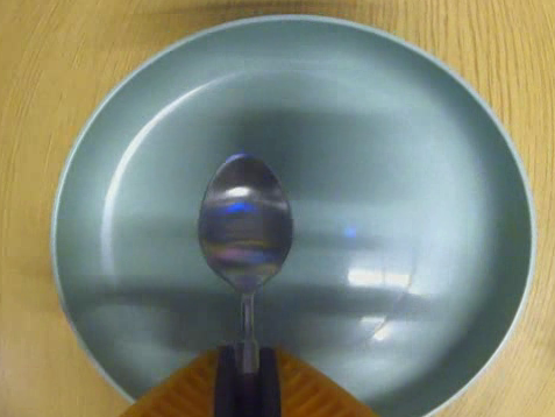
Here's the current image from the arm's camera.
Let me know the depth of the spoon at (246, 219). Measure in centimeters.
about 14.0 centimeters

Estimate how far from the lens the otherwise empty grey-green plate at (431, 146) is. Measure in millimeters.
about 159 millimeters

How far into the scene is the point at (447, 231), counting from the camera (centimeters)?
about 15.7 centimeters

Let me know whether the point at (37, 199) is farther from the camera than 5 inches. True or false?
true

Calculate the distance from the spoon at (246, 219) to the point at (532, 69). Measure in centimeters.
about 18.0 centimeters

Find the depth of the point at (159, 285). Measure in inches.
about 6.7 inches

